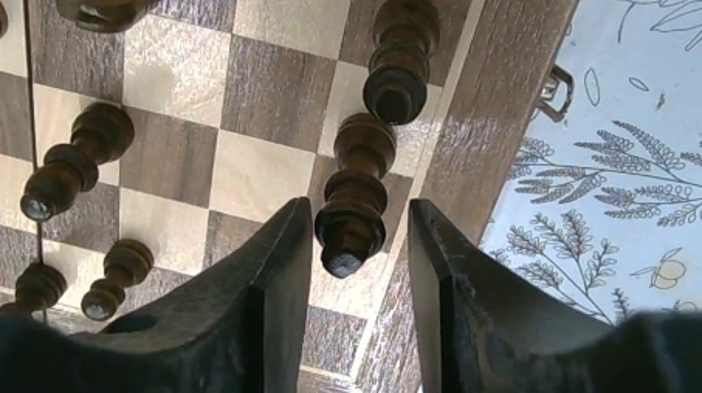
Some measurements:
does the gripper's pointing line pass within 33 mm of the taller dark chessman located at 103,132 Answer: No.
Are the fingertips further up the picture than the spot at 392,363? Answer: Yes.
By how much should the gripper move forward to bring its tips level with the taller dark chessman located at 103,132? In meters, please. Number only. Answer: 0.032
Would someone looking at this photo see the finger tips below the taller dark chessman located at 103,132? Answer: Yes.
